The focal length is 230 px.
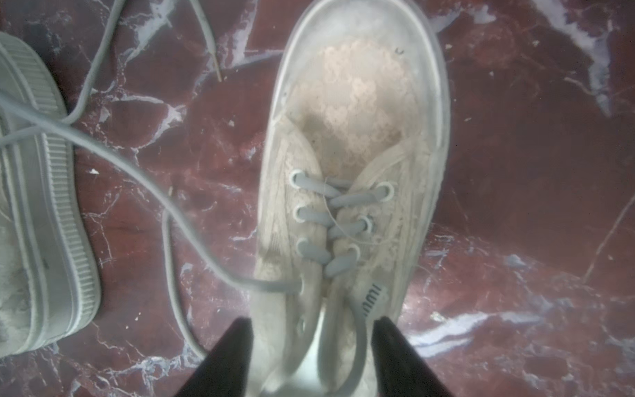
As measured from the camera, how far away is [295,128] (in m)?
0.12

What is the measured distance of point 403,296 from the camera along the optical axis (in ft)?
0.39

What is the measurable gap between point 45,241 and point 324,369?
0.24 metres

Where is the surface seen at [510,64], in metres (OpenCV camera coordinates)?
(0.108, -0.070, 0.133)

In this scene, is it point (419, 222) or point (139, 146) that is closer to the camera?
point (419, 222)

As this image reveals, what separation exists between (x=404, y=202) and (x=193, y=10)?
0.20 meters

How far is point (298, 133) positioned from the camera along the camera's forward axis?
0.11 metres

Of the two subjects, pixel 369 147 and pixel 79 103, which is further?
pixel 79 103

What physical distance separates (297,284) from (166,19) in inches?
8.28

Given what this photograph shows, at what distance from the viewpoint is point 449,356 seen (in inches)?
6.10

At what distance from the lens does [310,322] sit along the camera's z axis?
93 millimetres

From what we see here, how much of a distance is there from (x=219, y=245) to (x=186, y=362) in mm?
107

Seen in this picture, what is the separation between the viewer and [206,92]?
0.17m

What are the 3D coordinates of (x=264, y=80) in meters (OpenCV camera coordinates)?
(-0.038, -0.078, 0.163)

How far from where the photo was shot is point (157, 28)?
17.8 cm

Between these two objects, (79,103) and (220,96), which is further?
(79,103)

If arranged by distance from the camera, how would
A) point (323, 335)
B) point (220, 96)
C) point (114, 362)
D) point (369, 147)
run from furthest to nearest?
point (114, 362) > point (220, 96) > point (369, 147) > point (323, 335)

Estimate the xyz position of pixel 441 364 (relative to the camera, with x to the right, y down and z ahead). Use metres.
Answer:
(0.081, 0.101, 0.156)

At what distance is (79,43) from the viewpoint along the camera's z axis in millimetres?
195

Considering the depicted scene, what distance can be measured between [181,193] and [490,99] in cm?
22.2

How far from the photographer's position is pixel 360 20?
9.9 cm

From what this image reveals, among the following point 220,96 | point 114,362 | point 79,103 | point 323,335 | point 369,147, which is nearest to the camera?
point 323,335

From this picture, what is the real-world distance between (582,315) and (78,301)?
0.36 metres
